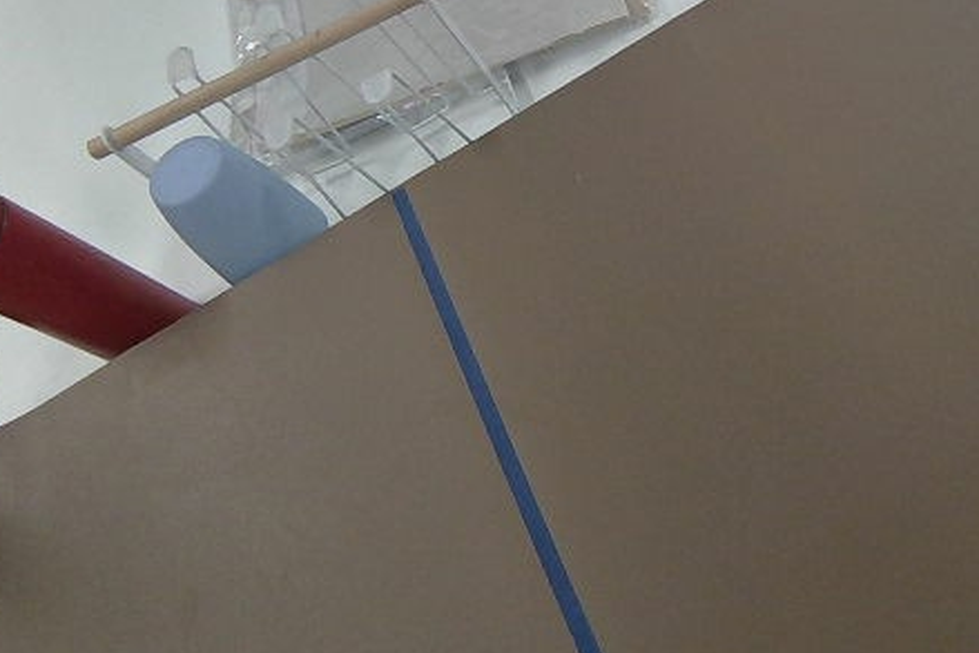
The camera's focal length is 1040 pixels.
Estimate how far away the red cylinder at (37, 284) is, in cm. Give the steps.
True size ≈ 5.9 cm
Opposite edges: (18, 320), (66, 232)
Size in the image = √((66 − 18)² + (320 − 232)²) = 100 px
Distance from the camera = focal length × true size / size in the image = 1040 × 5.9 / 100 = 61.4 cm
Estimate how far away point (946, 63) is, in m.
0.594
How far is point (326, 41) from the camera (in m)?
0.662
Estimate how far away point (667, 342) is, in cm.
56.5
